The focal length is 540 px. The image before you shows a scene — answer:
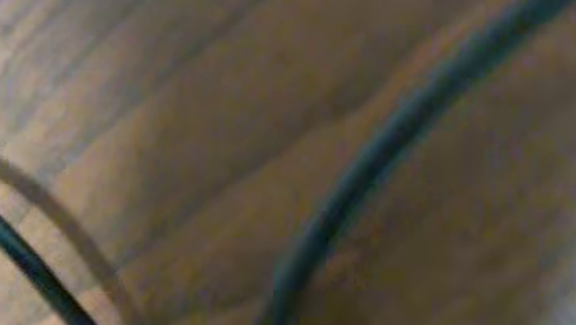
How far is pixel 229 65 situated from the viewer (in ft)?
0.340

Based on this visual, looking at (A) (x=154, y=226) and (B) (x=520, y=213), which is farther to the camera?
(A) (x=154, y=226)

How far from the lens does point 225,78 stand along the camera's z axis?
0.104 metres

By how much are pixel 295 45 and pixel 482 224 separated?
0.148ft

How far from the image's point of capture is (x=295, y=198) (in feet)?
0.325

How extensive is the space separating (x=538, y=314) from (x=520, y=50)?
0.042 m

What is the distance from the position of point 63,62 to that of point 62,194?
28 millimetres

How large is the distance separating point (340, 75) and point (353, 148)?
0.013 meters

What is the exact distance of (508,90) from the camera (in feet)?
0.291

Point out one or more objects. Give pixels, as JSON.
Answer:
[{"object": "thin black flexible cable", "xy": [408, 121]}]

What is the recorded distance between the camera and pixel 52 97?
116mm

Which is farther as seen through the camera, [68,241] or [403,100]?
[68,241]

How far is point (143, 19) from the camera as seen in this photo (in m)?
0.109

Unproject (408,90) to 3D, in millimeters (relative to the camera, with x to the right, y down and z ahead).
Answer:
(20, -12, 94)

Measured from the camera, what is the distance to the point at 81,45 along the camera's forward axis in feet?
0.374

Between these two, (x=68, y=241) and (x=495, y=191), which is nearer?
(x=495, y=191)

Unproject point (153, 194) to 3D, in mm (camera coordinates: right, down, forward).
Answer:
(-27, 7, 108)

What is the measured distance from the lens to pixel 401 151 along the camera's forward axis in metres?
0.094
